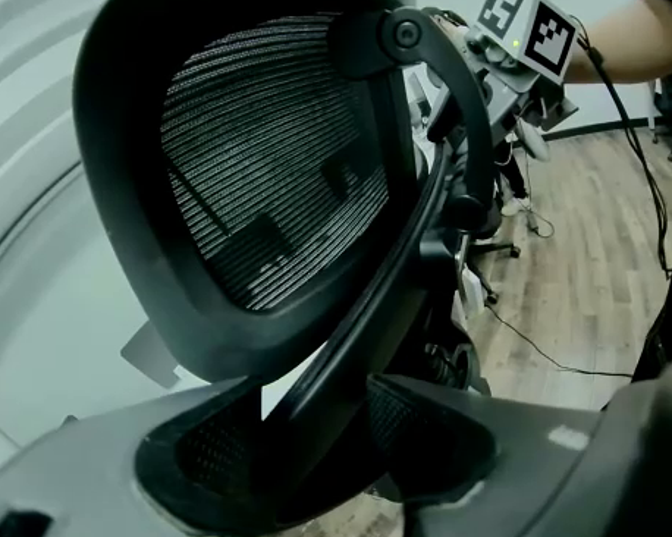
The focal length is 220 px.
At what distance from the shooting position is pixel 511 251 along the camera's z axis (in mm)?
1202

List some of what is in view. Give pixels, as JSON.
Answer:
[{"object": "backrest", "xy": [272, 147]}]

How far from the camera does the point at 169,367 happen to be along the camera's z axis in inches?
24.65

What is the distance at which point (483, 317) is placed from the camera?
3.442 feet

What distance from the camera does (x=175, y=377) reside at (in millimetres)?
635

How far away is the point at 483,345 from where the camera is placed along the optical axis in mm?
947

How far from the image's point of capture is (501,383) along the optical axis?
786 millimetres

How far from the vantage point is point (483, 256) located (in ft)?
4.340
